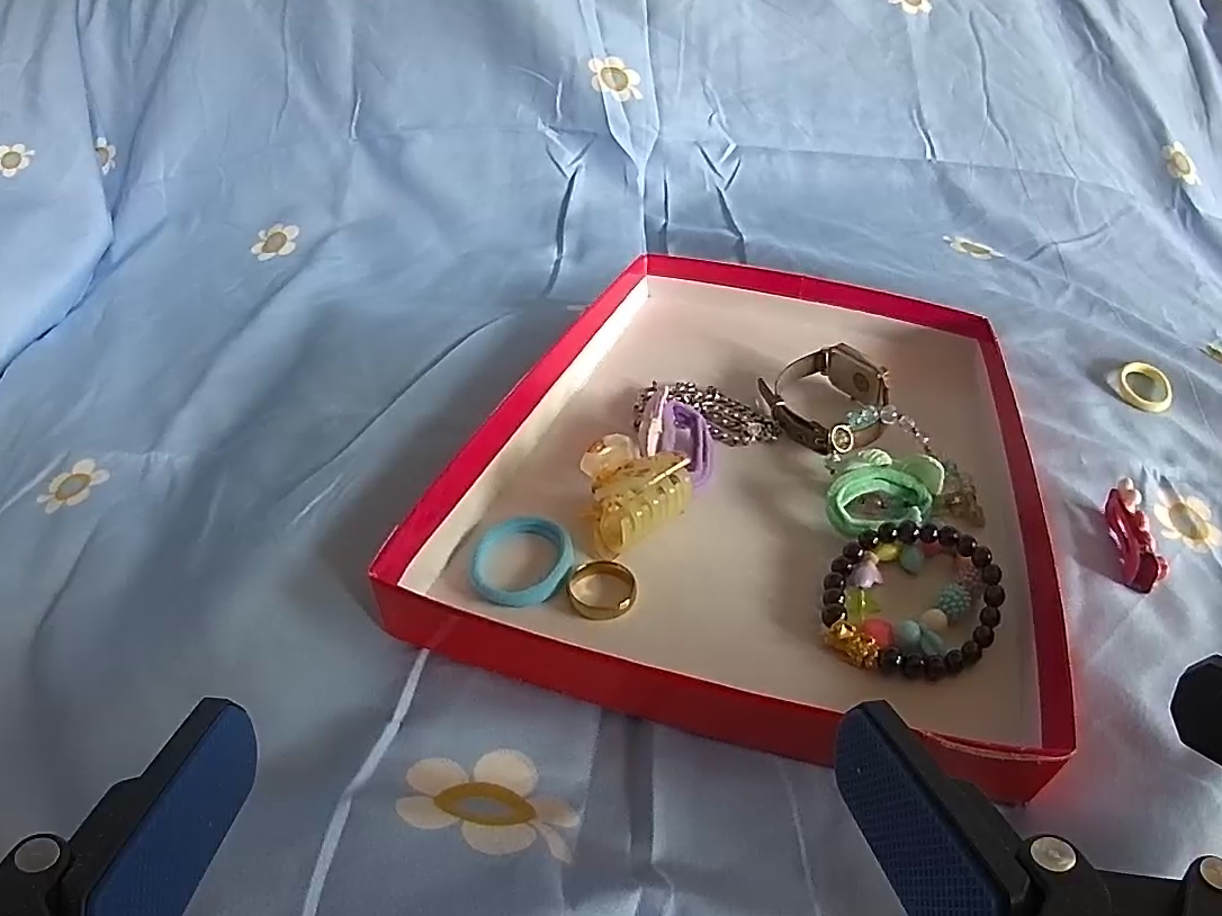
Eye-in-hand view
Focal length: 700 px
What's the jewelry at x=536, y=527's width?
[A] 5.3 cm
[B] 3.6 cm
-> B
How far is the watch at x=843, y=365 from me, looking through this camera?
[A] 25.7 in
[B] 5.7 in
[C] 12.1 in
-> C
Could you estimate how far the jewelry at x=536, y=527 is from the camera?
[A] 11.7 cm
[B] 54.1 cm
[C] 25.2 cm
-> C
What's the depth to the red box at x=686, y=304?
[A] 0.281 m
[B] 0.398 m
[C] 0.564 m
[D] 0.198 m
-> B
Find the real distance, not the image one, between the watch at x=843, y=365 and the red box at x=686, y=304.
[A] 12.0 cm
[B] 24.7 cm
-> A
